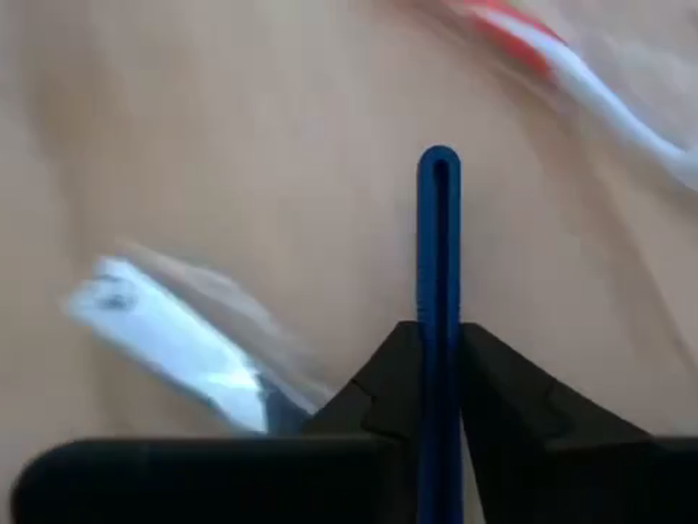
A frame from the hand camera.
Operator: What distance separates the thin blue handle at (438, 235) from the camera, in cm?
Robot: 10.6 centimetres.
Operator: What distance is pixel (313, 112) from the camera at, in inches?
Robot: 5.3 inches.
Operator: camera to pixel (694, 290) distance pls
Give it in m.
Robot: 0.112 metres.
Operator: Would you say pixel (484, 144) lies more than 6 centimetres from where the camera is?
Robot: Yes.
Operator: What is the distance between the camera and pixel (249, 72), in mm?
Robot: 140 millimetres.
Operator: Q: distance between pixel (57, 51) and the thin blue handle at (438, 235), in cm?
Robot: 12.7 centimetres.
